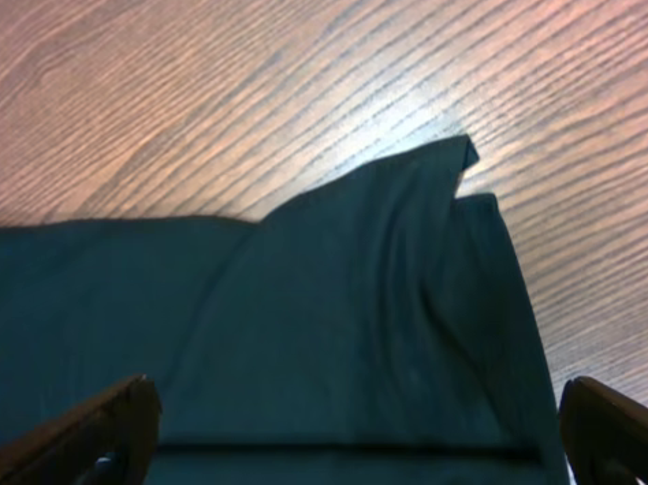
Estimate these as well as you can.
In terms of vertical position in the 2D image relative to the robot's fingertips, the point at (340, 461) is further down.
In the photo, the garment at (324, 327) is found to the left of the gripper.
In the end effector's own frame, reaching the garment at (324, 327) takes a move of 2.2 cm left, 9.4 cm down and 15.6 cm forward.
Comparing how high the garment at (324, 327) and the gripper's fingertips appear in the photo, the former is higher.
